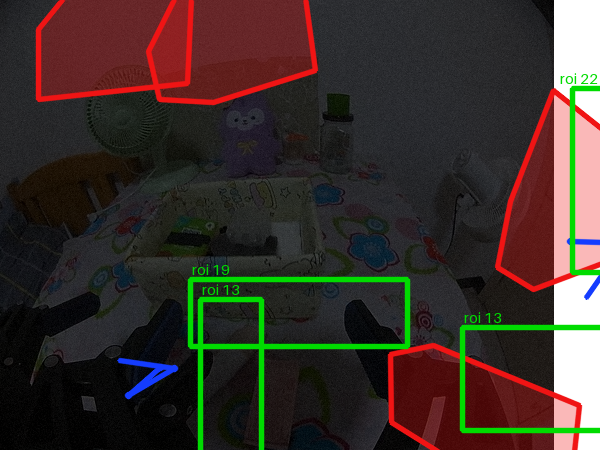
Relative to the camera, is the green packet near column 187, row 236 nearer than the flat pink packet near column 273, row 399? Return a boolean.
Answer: False
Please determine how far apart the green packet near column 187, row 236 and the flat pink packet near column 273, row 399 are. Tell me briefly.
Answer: Roughly 0.191m in a straight line.
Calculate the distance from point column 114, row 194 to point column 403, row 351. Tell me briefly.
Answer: 0.915m or so.
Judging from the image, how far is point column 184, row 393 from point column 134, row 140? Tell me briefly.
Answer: Best guess: 0.500m.
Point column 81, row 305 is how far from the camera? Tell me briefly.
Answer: 0.120m or so.
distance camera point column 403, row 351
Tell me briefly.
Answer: Approximately 0.069m.
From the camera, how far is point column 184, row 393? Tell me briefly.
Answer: 0.079m from the camera.
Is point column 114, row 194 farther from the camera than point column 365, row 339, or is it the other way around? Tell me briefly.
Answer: Point column 114, row 194, I'd say.
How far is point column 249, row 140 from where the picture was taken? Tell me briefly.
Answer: Around 0.523m.
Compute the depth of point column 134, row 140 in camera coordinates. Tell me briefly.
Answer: Its depth is about 0.420m.
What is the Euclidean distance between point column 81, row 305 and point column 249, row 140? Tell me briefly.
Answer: Estimated: 0.480m.
